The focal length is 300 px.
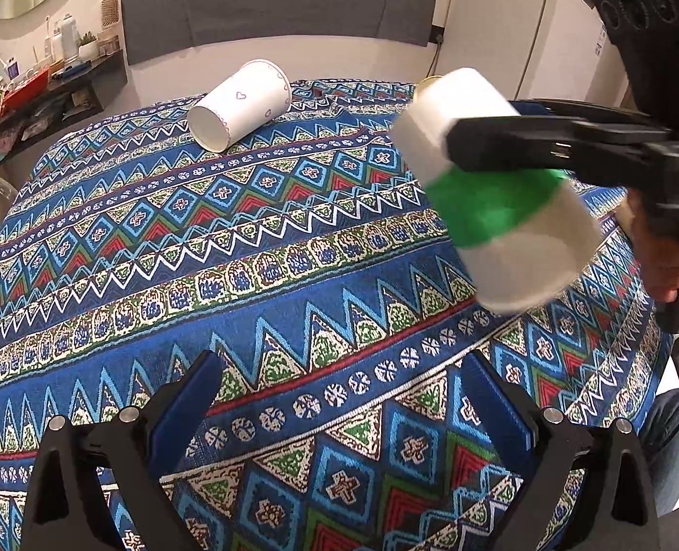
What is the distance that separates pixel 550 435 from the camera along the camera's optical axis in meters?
0.054

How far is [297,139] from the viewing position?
0.266 metres

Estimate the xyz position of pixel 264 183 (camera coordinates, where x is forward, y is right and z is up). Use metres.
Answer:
(0.219, -0.058, 0.072)

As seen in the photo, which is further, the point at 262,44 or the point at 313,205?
the point at 262,44

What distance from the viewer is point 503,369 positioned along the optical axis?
0.469 feet

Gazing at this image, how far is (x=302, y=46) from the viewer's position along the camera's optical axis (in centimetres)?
80.6

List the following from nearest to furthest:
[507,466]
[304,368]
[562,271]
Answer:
[507,466] < [562,271] < [304,368]

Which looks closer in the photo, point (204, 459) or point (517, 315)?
point (204, 459)

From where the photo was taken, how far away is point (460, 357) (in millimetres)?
147

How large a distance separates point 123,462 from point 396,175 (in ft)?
0.834

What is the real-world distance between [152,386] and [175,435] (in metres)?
0.065

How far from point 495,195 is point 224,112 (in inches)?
8.57

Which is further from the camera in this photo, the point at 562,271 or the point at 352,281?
the point at 352,281

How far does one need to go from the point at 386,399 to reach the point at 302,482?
0.180 ft

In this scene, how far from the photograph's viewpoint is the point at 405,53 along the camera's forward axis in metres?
0.939

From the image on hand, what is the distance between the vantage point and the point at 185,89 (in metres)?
0.771

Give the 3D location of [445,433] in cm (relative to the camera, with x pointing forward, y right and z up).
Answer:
(12.1, 5.0, -7.5)

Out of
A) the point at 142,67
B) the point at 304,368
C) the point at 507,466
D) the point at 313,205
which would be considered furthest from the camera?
the point at 142,67

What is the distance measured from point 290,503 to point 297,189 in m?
0.201

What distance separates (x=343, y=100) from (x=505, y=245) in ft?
1.093

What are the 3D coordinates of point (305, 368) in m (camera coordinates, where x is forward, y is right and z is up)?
(0.136, -0.016, -0.044)

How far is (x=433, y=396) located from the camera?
131 mm

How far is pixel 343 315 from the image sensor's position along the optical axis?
0.156 metres
